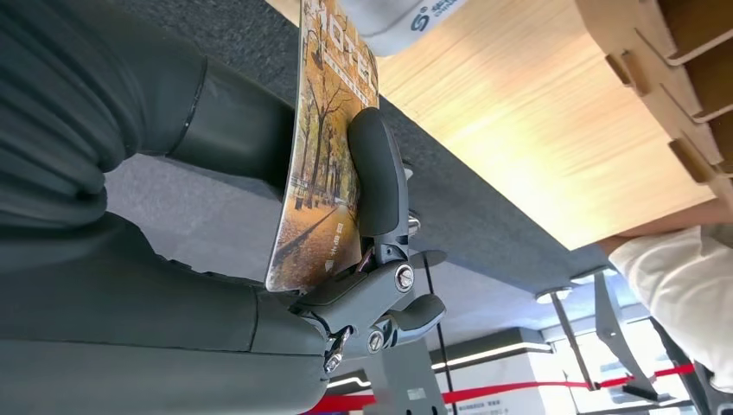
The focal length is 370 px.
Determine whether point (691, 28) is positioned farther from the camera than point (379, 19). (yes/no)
no

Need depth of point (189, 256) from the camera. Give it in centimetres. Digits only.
186.1

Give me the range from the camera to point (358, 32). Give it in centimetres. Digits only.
15.7

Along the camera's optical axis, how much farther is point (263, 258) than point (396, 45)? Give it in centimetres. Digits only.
182.3

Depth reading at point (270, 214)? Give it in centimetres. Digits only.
165.9

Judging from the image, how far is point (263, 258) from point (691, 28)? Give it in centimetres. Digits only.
201.3

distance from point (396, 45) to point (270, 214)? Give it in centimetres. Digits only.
155.5

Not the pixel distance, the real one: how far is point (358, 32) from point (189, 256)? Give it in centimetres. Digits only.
194.0

